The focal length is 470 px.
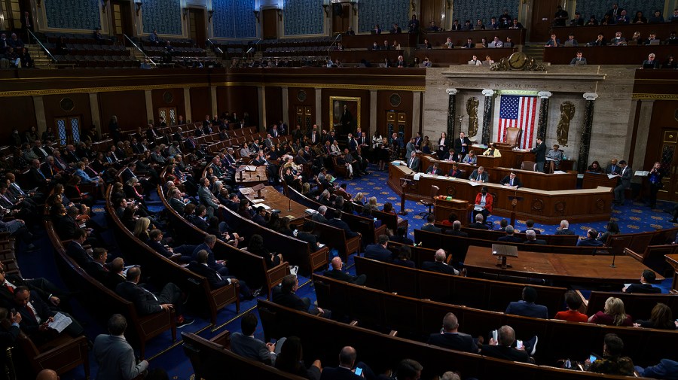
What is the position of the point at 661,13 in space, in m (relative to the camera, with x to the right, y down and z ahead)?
(11.56, -6.35, 16.95)

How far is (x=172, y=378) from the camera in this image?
556 cm

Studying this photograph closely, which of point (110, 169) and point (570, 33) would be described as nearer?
point (110, 169)

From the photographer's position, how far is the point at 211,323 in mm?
6812

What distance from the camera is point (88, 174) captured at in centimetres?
1324

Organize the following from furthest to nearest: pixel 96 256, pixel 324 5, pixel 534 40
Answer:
1. pixel 324 5
2. pixel 534 40
3. pixel 96 256

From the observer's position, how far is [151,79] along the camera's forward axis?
20.1 meters

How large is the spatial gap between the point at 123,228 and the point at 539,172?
1075 cm

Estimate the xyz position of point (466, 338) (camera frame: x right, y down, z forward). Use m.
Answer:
(1.32, 1.53, 4.88)

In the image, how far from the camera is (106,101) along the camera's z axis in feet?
61.2

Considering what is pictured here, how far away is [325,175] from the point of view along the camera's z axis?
1405cm

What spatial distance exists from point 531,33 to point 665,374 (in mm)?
17954

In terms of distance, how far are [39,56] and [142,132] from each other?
446cm

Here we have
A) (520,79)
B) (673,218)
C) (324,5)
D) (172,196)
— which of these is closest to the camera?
(172,196)

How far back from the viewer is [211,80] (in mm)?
23047

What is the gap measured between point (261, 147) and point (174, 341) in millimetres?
13024

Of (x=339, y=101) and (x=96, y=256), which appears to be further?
(x=339, y=101)

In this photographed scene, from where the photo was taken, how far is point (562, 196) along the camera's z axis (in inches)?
480

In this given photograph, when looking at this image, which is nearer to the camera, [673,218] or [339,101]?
[673,218]

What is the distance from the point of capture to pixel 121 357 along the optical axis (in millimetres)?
4543

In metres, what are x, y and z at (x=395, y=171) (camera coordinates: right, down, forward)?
(1.85, -0.60, 15.59)

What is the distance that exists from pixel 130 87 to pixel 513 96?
15.0 meters

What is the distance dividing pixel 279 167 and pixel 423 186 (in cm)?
511
